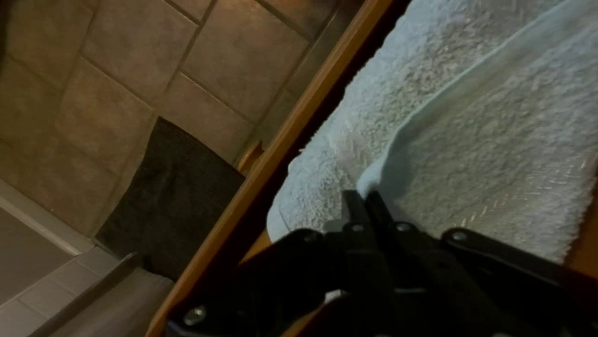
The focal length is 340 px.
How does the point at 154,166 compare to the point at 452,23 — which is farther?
the point at 154,166

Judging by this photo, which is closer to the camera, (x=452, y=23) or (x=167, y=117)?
(x=452, y=23)

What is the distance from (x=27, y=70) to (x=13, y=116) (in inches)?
7.72

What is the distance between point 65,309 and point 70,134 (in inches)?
24.20

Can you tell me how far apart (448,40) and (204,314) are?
14.9 centimetres

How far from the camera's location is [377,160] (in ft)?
0.55

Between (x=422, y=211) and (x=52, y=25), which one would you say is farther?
(x=52, y=25)

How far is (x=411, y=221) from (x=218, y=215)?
112.1cm

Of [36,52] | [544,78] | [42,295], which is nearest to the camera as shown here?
[544,78]

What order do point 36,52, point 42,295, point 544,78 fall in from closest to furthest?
1. point 544,78
2. point 42,295
3. point 36,52

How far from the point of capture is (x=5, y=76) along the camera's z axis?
1224mm

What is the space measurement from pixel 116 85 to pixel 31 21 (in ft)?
1.12

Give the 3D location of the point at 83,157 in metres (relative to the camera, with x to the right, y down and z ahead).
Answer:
(-0.808, -0.046, 1.273)

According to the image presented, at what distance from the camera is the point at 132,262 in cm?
126.9

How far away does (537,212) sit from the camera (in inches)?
6.69

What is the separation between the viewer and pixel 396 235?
0.407ft

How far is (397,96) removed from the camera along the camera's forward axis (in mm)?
164

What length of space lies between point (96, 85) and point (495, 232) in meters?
1.32

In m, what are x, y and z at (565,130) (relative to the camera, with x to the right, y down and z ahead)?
(0.120, -0.018, 0.156)

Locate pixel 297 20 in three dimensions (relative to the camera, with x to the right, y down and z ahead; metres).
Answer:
(-0.011, -0.438, 1.005)

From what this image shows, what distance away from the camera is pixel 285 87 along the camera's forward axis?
106.8 cm

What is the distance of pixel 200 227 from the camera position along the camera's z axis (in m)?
1.26

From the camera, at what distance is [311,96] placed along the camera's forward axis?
0.960 feet
